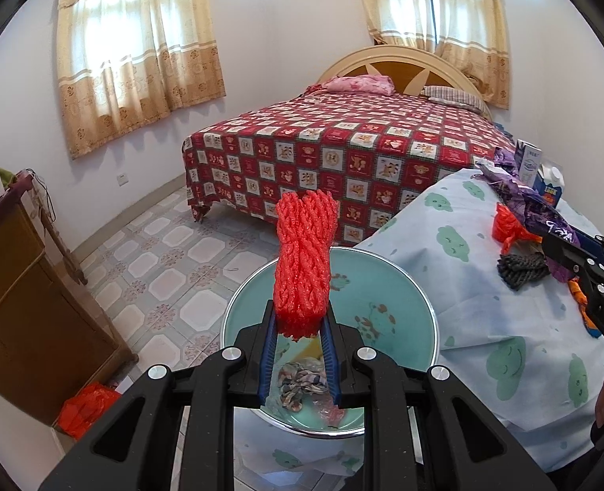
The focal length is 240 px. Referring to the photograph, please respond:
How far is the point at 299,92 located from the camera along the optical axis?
2648 millimetres

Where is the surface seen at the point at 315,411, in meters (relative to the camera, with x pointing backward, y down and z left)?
(-0.324, 0.262, -0.023)

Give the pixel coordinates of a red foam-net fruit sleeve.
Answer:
(303, 260)

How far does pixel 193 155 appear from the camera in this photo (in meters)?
1.192

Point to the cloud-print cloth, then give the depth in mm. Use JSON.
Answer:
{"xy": [476, 304], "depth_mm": 205}

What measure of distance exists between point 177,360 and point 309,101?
1801 mm

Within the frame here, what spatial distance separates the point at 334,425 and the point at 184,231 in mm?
1473

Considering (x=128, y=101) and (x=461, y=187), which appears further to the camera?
(x=128, y=101)

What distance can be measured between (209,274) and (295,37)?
2.871 m

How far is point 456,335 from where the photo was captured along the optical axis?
0.678ft

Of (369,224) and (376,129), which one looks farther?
(369,224)

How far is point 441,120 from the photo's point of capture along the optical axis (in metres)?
1.031

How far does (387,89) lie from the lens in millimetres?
1806

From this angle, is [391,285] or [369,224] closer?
[391,285]

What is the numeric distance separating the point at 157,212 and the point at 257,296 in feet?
6.099

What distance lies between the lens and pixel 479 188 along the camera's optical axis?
397 mm

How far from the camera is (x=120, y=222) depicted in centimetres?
159.7

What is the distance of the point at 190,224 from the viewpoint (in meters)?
1.534

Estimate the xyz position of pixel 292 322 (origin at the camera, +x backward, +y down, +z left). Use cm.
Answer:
(-10.9, 3.6, 0.4)
